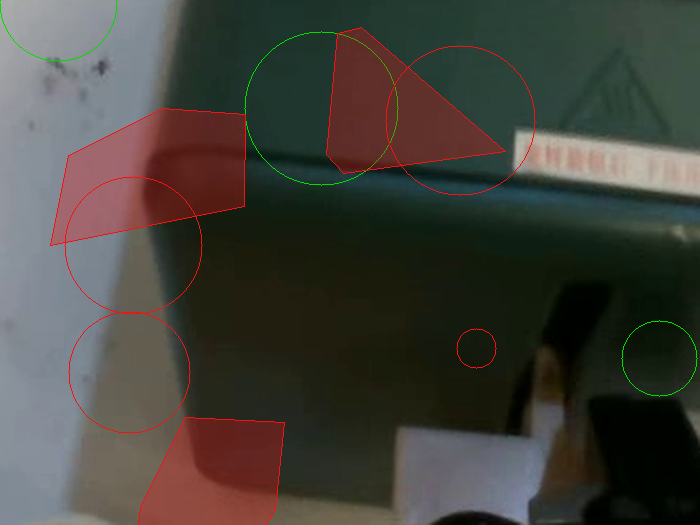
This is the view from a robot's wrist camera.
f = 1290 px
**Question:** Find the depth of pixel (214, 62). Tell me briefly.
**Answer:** Approximately 17.8 centimetres.

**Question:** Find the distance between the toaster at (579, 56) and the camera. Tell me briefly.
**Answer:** Roughly 17.7 centimetres.

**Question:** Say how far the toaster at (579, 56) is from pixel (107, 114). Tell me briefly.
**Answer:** About 20.3 centimetres apart.

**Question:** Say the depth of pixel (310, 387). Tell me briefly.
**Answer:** Roughly 23.0 centimetres.

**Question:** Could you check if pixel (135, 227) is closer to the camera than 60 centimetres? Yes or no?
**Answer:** Yes

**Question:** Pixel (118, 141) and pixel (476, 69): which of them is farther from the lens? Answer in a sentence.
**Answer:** Pixel (118, 141) is further.

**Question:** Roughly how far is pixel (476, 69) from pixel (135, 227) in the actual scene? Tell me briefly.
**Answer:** Just about 18.0 centimetres.

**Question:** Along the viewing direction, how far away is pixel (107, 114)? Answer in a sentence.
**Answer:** Its depth is about 35.4 centimetres.

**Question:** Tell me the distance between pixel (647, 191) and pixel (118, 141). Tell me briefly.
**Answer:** About 20.9 centimetres apart.

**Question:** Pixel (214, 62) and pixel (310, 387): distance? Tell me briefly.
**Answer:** roughly 7.2 centimetres

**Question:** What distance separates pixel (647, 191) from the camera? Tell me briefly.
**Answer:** Roughly 16.9 centimetres.

